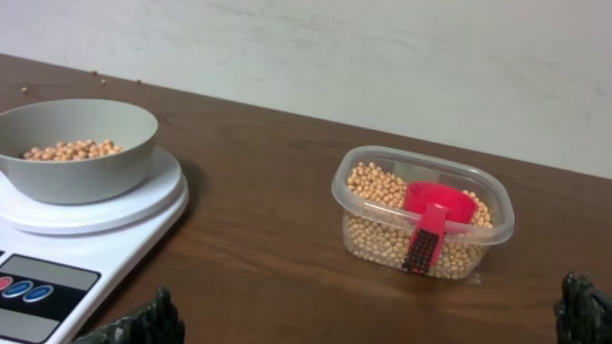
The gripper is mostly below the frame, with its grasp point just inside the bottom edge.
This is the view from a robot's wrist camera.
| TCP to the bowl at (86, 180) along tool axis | 18.3 cm |
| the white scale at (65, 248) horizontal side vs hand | Left |
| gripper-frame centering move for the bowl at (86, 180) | Left: 20.4 cm, down: 3.9 cm |
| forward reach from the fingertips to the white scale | 16.2 cm |
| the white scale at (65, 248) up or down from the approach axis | Down |
